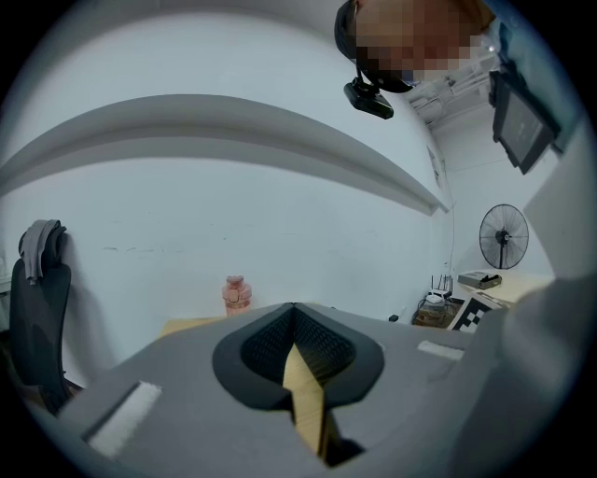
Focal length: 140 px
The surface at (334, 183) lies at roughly 701 mm from the camera.
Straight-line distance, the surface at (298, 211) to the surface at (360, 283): 556 mm.
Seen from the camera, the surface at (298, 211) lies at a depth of 603 mm.
